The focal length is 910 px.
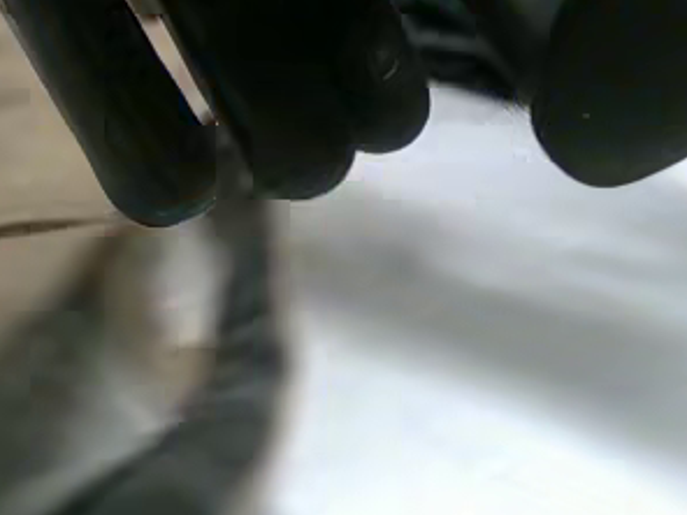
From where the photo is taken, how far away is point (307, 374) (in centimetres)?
28.4

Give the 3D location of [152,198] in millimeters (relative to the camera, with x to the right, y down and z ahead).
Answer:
(-25, -8, 121)

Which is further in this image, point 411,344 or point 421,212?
point 421,212

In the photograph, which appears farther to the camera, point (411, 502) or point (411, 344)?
point (411, 344)

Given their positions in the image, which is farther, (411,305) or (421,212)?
(421,212)

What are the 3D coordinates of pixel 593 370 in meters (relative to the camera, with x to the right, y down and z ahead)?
(0.080, 0.036, 0.291)

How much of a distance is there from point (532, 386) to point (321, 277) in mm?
96

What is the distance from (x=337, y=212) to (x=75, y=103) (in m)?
0.28

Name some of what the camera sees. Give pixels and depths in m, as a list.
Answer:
- grey waistband (205, 430): 0.259 m

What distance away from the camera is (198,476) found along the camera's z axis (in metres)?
0.24

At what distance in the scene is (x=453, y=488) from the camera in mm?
239

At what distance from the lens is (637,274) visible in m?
0.35

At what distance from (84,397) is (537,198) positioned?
0.24 metres

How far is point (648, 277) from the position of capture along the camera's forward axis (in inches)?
13.83

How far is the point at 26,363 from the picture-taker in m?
0.28

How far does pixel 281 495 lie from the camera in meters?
0.24

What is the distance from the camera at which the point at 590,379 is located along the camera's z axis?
286 millimetres

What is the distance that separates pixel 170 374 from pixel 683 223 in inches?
9.51
